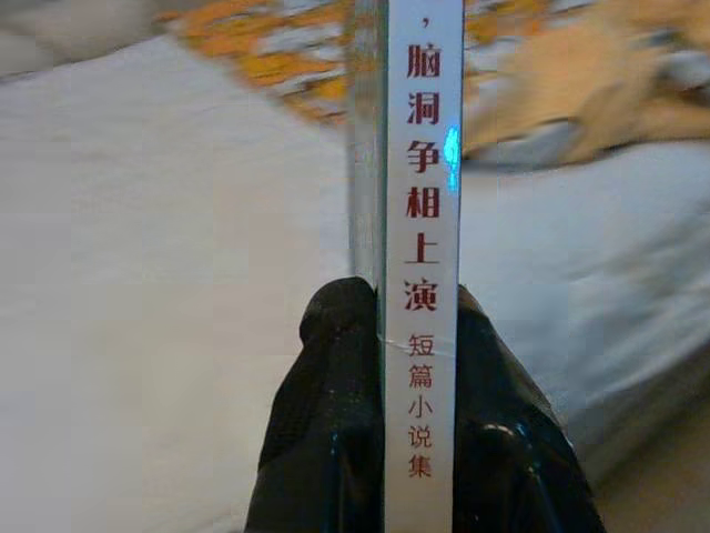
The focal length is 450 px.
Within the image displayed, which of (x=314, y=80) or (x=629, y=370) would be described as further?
(x=314, y=80)

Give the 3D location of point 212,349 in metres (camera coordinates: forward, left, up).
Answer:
(0.381, 0.123, -0.067)

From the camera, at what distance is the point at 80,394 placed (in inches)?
13.99

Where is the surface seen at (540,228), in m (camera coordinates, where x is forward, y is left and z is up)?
(0.468, -0.188, 0.042)

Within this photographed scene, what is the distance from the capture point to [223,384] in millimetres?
357

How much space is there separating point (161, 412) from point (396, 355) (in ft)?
1.097

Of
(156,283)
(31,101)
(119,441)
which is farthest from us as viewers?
(31,101)

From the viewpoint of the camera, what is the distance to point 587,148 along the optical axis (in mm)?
515

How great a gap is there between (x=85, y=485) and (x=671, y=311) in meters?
0.569

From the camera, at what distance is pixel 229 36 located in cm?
100.4

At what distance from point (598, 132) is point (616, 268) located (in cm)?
16.2

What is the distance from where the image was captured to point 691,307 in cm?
50.6

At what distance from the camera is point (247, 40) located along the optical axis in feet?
3.179

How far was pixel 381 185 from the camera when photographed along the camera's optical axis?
64mm

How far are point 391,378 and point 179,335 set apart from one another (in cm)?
37.0

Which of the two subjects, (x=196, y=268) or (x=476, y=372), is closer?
(x=476, y=372)

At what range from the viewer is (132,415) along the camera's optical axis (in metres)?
0.341

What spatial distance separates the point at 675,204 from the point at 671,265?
71mm

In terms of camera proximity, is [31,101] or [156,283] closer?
[156,283]

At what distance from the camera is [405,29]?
63 mm

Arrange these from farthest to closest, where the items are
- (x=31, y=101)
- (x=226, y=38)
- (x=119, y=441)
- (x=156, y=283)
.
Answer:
(x=226, y=38)
(x=31, y=101)
(x=156, y=283)
(x=119, y=441)

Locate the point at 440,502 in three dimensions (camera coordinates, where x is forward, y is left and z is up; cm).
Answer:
(6.1, -1.1, -3.1)

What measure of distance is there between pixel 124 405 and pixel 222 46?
0.856m
